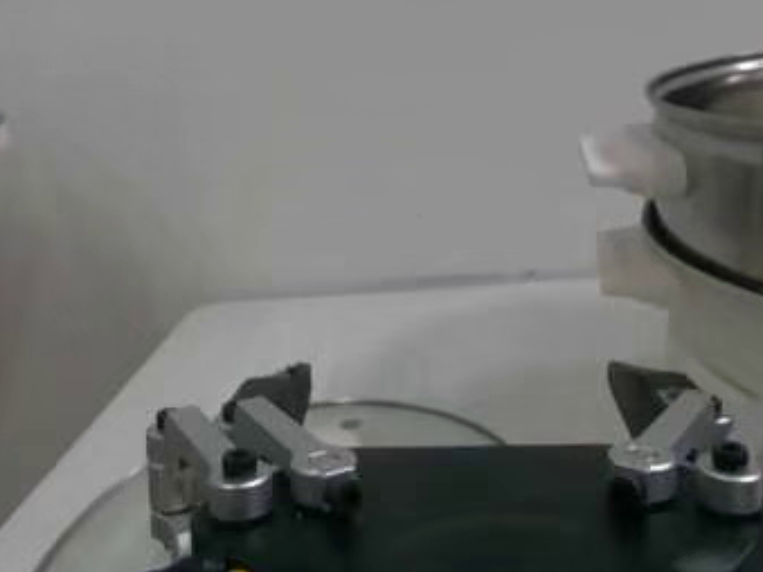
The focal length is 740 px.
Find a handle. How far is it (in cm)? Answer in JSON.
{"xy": [633, 163], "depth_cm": 34.7}
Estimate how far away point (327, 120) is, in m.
0.698
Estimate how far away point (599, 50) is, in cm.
65.8
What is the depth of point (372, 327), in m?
0.657
